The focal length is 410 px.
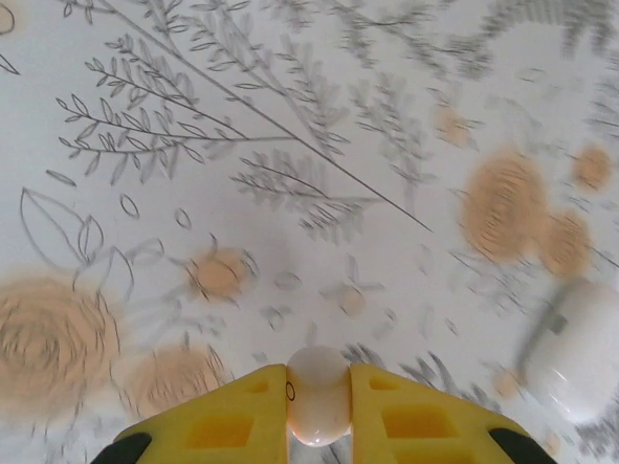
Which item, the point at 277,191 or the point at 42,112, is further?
the point at 277,191

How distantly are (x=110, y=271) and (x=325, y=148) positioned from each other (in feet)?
0.256

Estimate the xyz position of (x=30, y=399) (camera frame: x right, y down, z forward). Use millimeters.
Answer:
(-79, 48, 116)

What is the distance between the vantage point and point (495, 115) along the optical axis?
164 mm

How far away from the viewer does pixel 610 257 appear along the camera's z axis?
197 mm

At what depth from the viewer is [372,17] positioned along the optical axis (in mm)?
141

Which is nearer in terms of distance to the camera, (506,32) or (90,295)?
(90,295)

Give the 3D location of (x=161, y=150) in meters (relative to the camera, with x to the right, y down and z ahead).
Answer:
(-0.044, -0.024, 0.122)

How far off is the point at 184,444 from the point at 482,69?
163mm

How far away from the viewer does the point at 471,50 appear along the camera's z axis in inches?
6.19

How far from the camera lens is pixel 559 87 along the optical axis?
6.89 inches

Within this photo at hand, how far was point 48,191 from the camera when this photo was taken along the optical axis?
0.369 feet

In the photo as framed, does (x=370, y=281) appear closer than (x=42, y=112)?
No

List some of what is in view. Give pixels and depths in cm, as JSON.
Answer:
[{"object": "floral-patterned counter", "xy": [237, 136], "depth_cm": 12.9}, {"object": "closed white pebble-shaped case", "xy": [584, 346], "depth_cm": 17.0}, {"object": "small white rounded earbud", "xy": [318, 390], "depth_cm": 8.3}]

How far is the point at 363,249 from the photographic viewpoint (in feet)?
0.488

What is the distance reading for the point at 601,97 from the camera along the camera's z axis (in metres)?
0.185

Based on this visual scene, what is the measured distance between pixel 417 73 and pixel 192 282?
10.8 cm

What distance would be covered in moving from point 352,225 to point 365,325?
0.038 meters
